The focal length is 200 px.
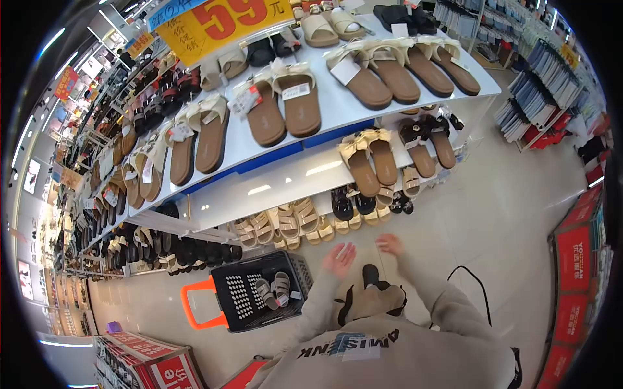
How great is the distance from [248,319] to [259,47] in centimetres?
131.7

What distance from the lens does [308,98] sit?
37.3 cm

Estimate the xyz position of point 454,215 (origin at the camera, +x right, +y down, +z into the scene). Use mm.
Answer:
(1120, 141, 1333)

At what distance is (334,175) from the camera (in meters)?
0.762

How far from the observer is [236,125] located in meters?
0.425

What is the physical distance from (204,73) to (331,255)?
0.676 meters

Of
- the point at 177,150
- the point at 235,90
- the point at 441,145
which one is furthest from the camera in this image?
the point at 441,145

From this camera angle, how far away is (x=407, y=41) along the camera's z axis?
330 millimetres

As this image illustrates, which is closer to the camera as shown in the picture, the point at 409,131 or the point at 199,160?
the point at 199,160

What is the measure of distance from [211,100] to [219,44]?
0.530 ft

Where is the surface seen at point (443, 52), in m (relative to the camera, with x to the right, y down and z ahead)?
(0.357, -0.406, 0.359)

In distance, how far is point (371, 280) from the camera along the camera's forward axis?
1.326 metres

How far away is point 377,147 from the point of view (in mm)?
675

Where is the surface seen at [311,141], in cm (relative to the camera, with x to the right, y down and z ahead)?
(-1.5, -20.7, 71.6)

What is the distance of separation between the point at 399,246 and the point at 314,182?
15.75 inches

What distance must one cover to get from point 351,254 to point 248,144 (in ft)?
1.347

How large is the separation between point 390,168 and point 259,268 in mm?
1221

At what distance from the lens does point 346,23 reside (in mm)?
414

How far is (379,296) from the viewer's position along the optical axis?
526 mm

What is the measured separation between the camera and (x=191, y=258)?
1.003 metres

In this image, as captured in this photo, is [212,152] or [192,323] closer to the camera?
[212,152]

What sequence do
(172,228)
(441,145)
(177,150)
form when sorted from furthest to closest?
1. (172,228)
2. (441,145)
3. (177,150)
